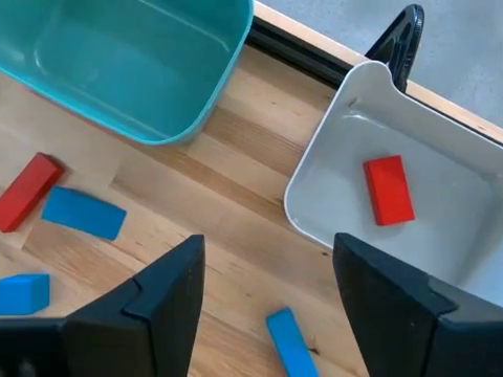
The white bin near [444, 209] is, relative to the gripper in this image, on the right.
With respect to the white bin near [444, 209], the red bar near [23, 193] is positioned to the left in the frame.
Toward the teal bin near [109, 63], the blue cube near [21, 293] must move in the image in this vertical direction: up.
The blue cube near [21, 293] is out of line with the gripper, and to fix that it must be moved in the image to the right.
